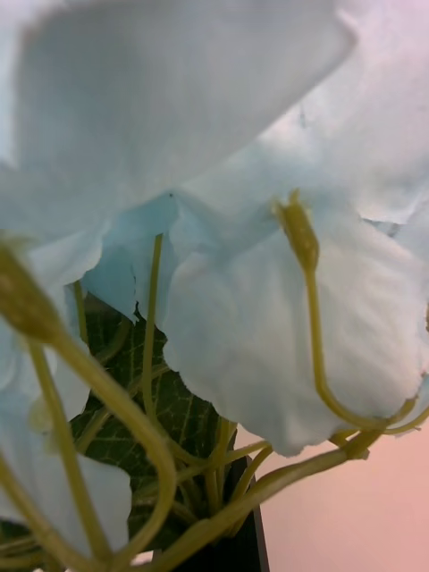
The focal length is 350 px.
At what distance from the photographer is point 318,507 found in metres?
0.33

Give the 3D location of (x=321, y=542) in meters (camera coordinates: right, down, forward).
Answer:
(0.102, 0.242, 0.326)

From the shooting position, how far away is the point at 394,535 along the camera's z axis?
0.34 metres

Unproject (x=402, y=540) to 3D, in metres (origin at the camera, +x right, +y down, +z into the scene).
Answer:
(0.189, 0.253, 0.345)

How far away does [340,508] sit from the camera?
13.09 inches

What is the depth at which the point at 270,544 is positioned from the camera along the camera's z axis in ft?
1.03

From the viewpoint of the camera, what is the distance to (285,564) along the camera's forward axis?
0.32 metres

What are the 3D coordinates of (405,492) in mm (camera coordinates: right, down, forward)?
(194, 209, 349)

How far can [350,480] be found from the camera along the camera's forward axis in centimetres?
33.7

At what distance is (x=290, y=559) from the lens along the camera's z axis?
1.043 feet

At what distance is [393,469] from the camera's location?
1.144 feet

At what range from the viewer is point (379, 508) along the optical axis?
1.122 ft
